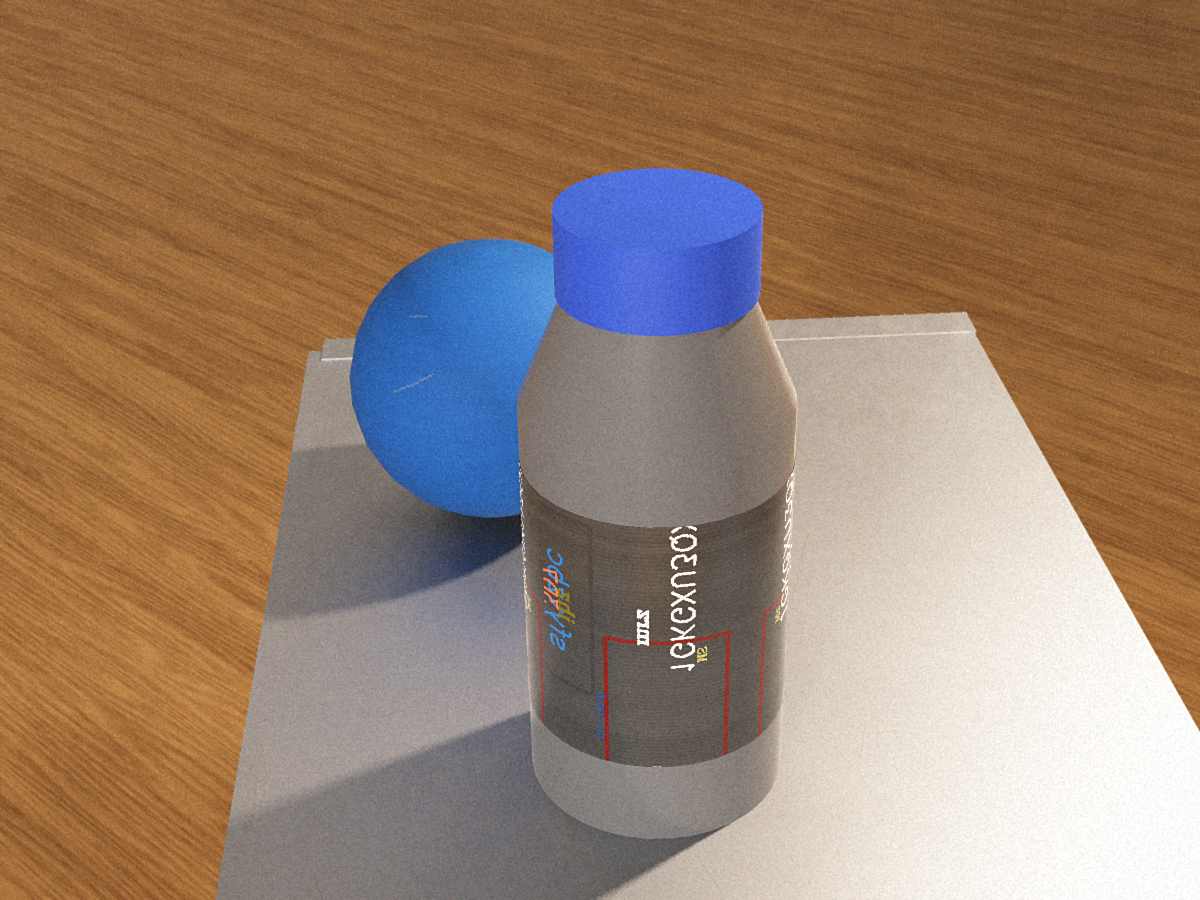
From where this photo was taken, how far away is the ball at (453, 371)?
around 33.0 centimeters
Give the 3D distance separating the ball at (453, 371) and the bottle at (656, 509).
around 9.1 centimeters
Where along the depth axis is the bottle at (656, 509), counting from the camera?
around 25.0 centimeters
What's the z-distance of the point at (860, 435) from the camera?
around 39.2 centimeters
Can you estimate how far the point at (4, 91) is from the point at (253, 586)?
around 122.8 centimeters
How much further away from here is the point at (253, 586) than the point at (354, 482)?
around 89.0 centimeters
